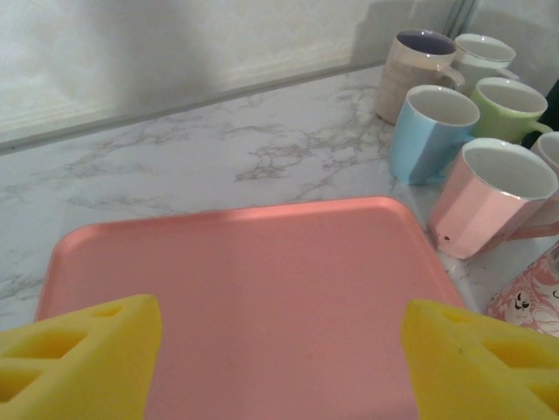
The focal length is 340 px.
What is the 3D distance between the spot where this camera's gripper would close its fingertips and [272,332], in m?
0.222

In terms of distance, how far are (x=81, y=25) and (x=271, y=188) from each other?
30.1 centimetres

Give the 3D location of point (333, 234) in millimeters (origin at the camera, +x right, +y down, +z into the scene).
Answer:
(61, 29, 378)

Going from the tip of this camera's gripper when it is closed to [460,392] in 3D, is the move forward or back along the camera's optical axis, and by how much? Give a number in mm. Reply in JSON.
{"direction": "back", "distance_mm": 29}

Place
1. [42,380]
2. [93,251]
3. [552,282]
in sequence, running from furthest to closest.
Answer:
[93,251] → [552,282] → [42,380]

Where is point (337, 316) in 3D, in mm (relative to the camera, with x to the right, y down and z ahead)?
(55, 100, 317)

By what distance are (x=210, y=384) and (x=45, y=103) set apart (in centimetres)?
41.4

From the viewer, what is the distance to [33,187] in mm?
397

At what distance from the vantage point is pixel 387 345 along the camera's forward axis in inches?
11.89

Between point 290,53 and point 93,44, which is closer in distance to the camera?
point 93,44

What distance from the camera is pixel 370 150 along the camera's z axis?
19.22 inches

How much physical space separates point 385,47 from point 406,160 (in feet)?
1.296

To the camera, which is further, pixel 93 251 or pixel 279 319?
pixel 93 251

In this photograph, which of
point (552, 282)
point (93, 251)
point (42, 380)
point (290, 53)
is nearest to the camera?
point (42, 380)

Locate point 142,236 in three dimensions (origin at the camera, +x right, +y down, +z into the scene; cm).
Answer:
(-14.2, 3.0, 35.8)

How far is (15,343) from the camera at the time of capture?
6.6cm

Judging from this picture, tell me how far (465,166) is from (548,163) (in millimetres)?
104

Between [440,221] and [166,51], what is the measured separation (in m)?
0.422

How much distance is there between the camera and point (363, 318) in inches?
12.49

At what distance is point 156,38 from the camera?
0.463 meters

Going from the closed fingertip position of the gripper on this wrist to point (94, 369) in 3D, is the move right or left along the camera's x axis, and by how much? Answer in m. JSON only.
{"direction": "left", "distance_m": 0.036}

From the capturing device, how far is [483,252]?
0.352m

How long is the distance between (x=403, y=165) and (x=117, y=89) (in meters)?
0.405

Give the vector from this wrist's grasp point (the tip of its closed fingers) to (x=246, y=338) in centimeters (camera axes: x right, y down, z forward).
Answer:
(-2.8, 8.3, 20.2)

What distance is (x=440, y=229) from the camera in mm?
355

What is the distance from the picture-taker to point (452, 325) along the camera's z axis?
0.244 feet

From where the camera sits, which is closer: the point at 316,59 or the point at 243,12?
the point at 243,12
